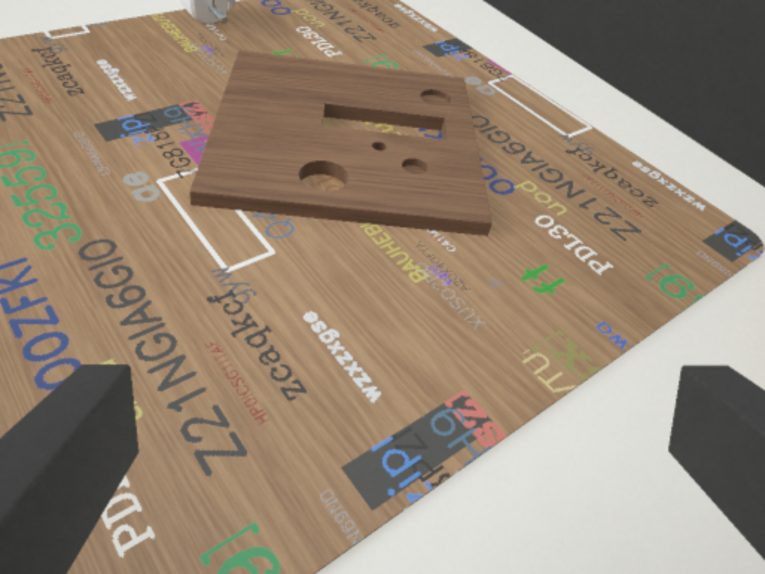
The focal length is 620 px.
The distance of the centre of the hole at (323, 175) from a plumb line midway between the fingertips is 16.9 cm.
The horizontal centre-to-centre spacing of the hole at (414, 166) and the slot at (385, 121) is 3.9 cm.
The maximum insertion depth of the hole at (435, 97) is 0.3 cm.
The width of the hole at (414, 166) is 1.3 cm.
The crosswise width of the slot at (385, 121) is 2.1 cm.
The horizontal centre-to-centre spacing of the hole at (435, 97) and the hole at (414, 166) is 6.7 cm.
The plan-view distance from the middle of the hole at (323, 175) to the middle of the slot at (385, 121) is 5.8 cm.
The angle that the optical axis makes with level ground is 47 degrees.
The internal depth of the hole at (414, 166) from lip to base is 0.4 cm.
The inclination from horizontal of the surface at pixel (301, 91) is 0 degrees.
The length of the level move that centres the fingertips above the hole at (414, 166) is 18.4 cm.
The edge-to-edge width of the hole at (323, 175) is 2.3 cm.
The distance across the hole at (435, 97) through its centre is 1.7 cm.
